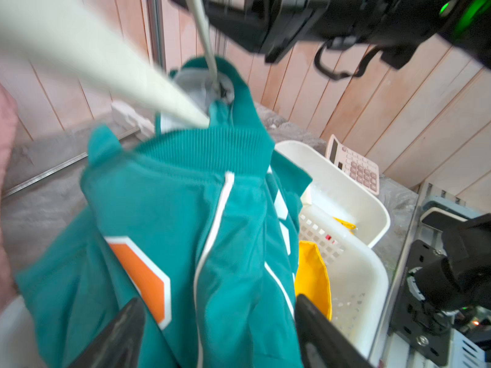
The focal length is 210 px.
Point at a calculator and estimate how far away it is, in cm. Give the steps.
Position in the image: (362, 169)
Edges: (327, 145), (378, 181)
Span in pixels = √((378 − 327)² + (181 − 145)²) = 62 px
Real span ≈ 14.8 cm
Distance from the camera = focal length × real span / span in pixels = 210 × 14.8 / 62 = 50.1 cm
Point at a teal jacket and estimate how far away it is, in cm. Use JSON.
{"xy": [184, 233], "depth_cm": 12.8}
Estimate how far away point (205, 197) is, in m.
0.127
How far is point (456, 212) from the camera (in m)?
0.427
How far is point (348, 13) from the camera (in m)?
0.142
